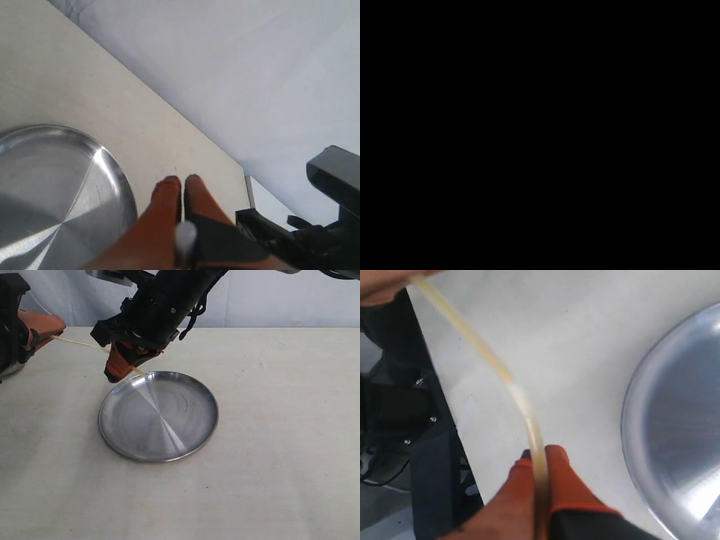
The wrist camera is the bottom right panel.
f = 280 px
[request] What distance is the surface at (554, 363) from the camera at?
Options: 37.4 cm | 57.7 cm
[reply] 37.4 cm
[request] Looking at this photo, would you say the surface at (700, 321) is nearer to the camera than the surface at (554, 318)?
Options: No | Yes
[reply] Yes
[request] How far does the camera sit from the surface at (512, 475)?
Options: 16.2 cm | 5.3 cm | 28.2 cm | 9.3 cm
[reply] 9.3 cm
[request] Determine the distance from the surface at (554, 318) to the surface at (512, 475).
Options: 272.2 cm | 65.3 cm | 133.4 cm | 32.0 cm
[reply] 32.0 cm
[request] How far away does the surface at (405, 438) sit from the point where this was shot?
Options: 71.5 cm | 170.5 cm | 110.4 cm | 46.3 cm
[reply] 46.3 cm
